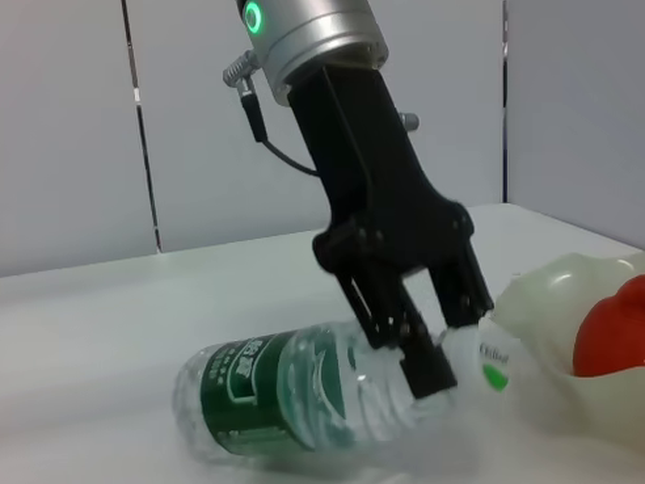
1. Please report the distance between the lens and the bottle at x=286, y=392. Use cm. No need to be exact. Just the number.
35
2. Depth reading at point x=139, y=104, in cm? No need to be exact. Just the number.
81
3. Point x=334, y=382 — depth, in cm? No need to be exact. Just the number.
34
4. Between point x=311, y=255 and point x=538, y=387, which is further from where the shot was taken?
point x=311, y=255
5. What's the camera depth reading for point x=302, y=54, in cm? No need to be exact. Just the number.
35
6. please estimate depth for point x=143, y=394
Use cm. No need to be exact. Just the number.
51
